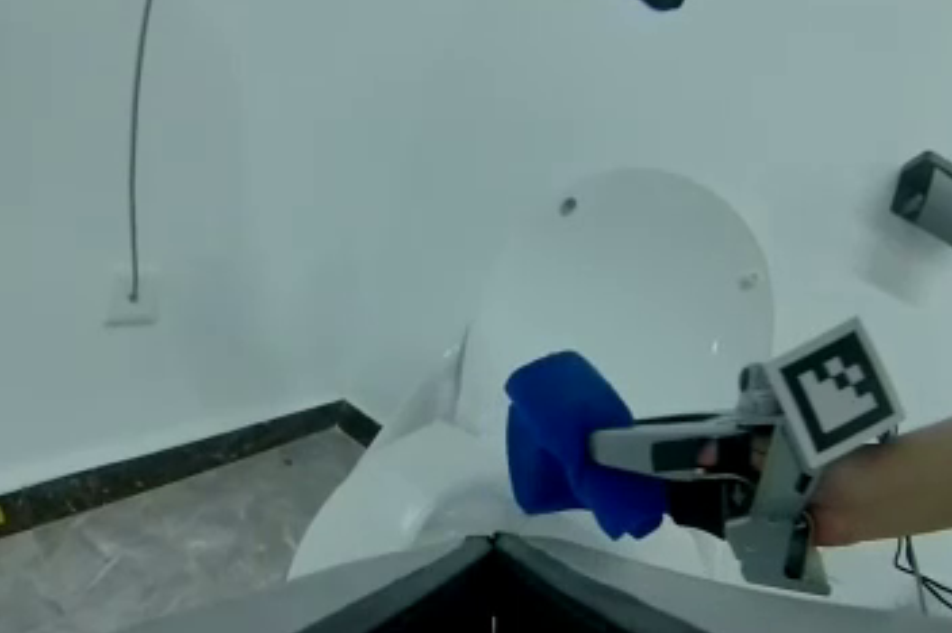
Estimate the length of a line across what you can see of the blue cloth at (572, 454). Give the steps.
Real size ≈ 13.4 cm
Endpoints: (530, 363), (611, 538)
Size in the image = √((611 - 530)² + (538 - 363)²) = 193 px
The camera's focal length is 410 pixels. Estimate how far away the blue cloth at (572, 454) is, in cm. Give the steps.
Depth = focal length · real size / size in the image = 410 · 13.4 / 193 = 28.5 cm
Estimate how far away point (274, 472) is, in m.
0.881
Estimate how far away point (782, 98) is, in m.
0.610
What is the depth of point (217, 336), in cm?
73.7
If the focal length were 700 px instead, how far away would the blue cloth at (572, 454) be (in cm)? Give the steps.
Depth = focal length · real size / size in the image = 700 · 13.4 / 193 = 48.6 cm
